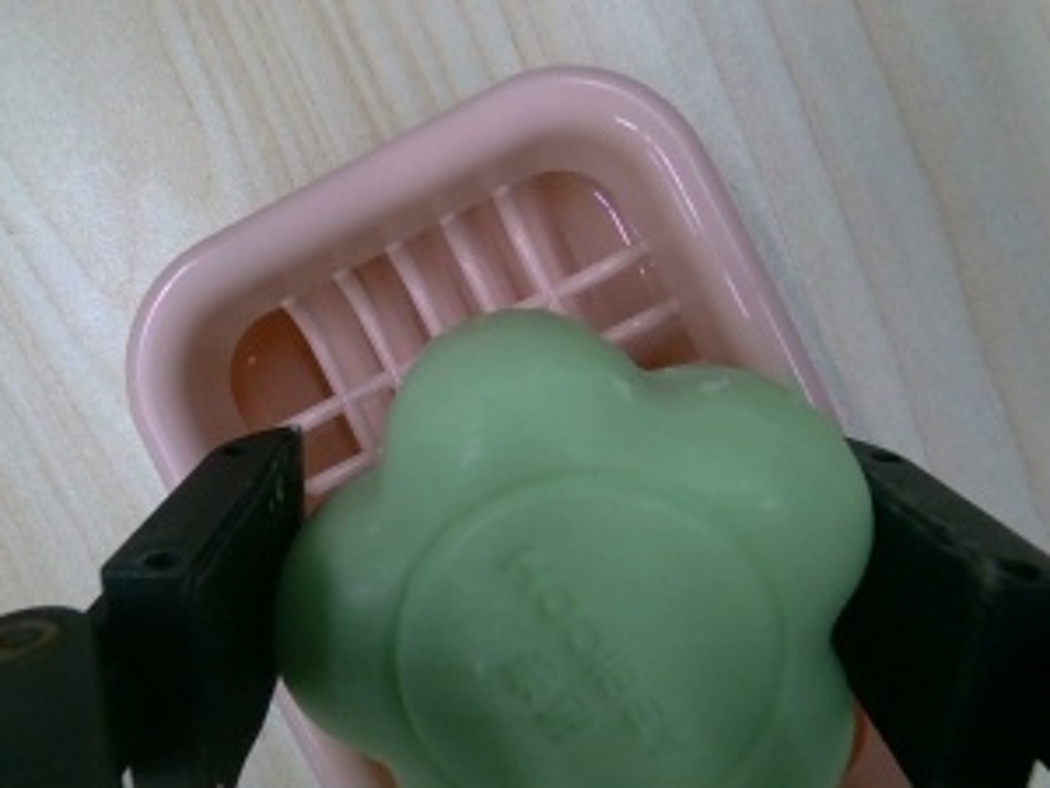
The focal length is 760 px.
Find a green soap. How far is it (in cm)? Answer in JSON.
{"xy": [568, 586], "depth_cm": 6.8}
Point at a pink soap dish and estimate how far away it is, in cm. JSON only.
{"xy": [547, 201], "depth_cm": 12.5}
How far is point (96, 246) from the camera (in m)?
0.136
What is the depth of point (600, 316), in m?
0.124
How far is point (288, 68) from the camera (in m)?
0.131
